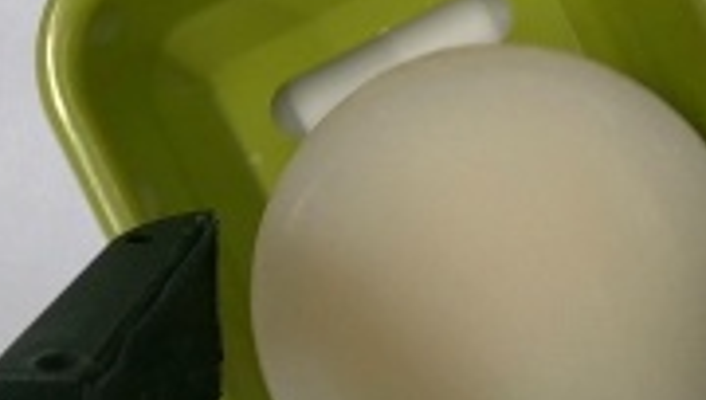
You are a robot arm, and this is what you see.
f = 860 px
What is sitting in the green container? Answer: a large pale round object
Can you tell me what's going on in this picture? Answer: A close-up, slightly blurry view shows a smooth off-white round object in a shiny green container with a slot in its side, with a dark gripper finger at the lower left.
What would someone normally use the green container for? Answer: It is normally used for holding or carrying things.
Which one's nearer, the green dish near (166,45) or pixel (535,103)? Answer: Pixel (535,103).
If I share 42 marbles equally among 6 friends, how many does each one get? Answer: Each friend gets 7 marbles.
